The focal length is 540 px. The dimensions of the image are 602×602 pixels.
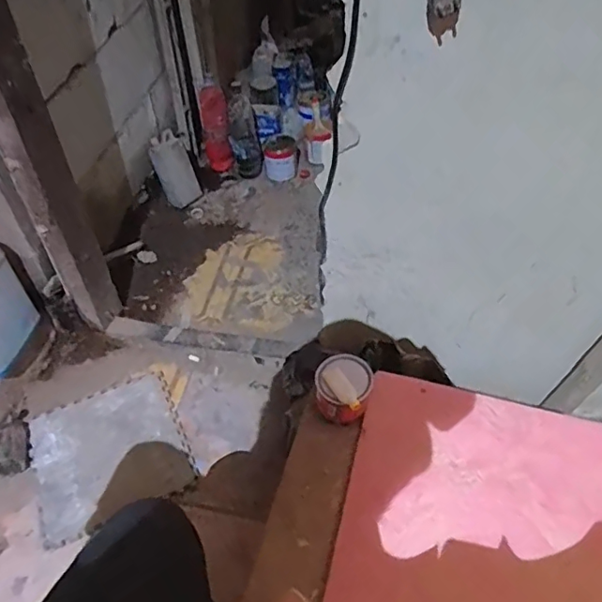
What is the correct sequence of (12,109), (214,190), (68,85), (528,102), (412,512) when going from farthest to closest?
(214,190)
(68,85)
(12,109)
(528,102)
(412,512)

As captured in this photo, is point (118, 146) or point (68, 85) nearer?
point (68, 85)

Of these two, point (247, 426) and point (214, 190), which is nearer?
point (247, 426)

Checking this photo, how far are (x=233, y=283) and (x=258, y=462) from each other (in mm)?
511

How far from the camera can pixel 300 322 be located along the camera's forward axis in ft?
4.488

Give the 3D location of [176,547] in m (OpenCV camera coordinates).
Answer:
(-0.126, 0.250, 0.545)

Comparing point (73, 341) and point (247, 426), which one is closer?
point (247, 426)

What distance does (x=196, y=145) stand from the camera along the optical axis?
69.95 inches

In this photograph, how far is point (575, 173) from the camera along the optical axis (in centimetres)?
81.8

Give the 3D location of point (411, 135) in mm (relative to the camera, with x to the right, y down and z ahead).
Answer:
(160, -240, 781)

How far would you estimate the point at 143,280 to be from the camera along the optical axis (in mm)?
1440

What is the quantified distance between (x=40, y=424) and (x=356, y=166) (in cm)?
87.5

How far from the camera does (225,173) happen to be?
1.782m

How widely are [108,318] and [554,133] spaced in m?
1.020

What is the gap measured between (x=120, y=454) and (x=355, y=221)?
0.687 metres

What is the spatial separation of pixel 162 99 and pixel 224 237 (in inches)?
16.95

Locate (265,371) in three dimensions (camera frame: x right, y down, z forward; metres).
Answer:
(-0.082, 0.166, 1.259)

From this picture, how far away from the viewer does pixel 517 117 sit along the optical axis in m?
0.769

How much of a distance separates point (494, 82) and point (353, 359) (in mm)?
421

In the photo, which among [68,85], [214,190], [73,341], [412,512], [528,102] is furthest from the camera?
[214,190]

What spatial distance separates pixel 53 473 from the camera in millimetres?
1092

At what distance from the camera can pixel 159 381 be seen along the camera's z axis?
4.118 feet

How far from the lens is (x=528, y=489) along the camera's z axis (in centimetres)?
66.1
